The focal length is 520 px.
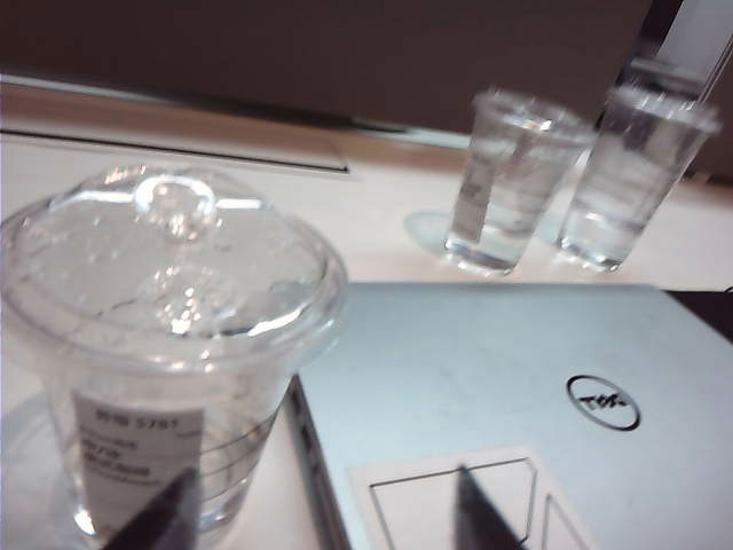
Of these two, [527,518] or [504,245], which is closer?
[527,518]

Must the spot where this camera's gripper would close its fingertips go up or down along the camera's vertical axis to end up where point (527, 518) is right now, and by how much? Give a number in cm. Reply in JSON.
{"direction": "down", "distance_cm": 6.1}

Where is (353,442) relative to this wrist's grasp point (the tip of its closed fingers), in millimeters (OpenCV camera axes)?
(-1, 34, 131)

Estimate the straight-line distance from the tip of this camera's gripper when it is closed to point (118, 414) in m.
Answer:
0.06

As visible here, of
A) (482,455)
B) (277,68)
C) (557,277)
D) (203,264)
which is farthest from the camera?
(277,68)

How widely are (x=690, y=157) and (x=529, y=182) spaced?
0.530 ft

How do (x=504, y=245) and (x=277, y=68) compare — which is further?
(x=277, y=68)

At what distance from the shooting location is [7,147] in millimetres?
424

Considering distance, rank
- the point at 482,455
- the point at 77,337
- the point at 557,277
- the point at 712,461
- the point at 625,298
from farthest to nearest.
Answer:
the point at 557,277
the point at 625,298
the point at 712,461
the point at 482,455
the point at 77,337

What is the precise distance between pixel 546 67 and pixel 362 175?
32.8cm

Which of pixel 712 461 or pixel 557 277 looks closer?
pixel 712 461

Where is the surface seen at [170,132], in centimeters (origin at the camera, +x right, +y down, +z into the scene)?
(-21.2, -14.8, 53.8)

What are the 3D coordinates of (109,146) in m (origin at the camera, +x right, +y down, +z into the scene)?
(-0.241, -0.118, 0.472)

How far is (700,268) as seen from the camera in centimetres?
58.2

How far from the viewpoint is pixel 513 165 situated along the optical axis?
38.0 centimetres

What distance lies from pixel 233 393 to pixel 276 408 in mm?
35

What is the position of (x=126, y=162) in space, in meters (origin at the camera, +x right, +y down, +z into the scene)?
(-0.218, -0.100, 0.456)

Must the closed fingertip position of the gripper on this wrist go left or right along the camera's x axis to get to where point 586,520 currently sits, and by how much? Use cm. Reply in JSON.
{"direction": "right", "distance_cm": 9.8}

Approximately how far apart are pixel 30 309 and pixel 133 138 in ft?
1.44

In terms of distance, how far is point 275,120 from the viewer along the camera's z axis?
63.9 centimetres

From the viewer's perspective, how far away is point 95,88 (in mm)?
556

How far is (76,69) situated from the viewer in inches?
20.86

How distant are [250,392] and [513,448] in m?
0.16

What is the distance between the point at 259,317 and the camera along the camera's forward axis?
0.439ft

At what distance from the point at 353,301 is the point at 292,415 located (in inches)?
3.38

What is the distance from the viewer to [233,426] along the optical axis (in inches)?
5.62

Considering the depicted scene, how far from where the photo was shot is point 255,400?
0.464 feet
